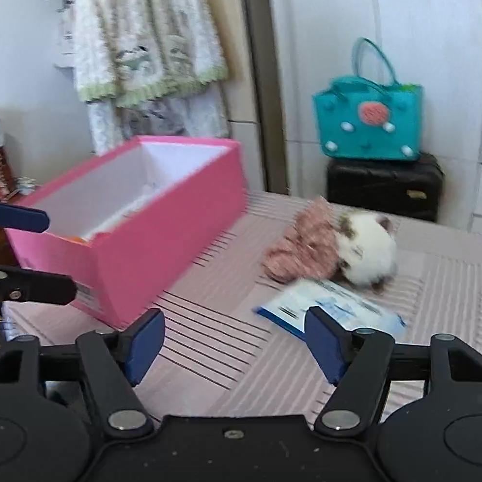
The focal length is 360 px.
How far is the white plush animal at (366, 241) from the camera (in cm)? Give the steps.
Physical size ≈ 7.7 cm
Opposite edges: (366, 211), (366, 285)
Apparent size = 285 - 211 = 74 px
Distance from the camera = focal length × physical size / apparent size = 360 × 7.7 / 74 = 37.5 cm
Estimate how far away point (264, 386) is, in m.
0.291
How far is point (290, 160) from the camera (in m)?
1.326
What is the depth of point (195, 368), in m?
0.317
